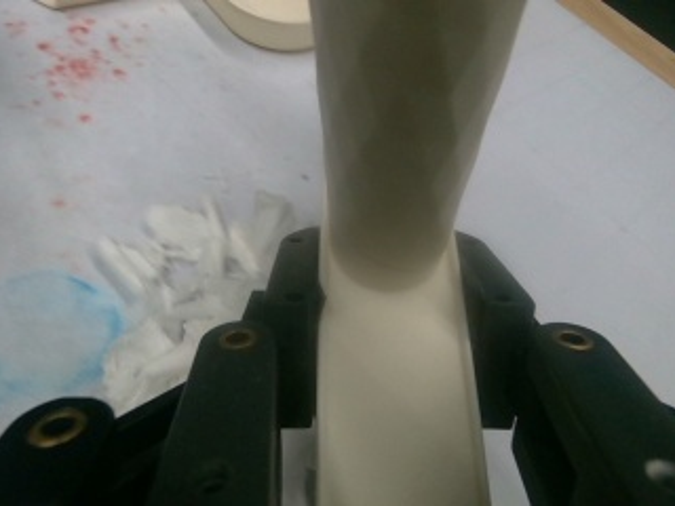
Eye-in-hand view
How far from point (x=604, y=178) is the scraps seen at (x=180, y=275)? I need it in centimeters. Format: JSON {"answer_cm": 22.3}
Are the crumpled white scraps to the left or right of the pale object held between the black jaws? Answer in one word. Left
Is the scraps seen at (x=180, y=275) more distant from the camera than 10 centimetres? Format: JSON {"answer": true}
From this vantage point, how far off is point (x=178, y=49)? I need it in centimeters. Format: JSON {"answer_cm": 23.1}
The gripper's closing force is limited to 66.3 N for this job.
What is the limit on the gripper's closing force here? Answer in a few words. 66.3 N
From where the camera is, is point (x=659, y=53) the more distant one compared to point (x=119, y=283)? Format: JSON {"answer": true}
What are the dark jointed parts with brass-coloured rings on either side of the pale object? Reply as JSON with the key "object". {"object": "gripper fingers"}
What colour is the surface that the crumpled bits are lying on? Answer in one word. White
